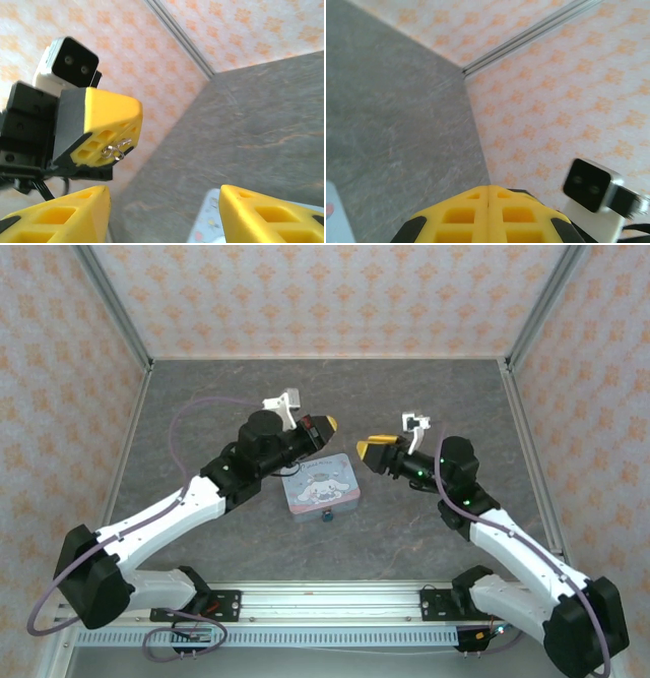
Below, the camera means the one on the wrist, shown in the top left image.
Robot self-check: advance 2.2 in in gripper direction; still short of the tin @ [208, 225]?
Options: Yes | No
Yes

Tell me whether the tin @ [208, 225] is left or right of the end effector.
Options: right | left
right

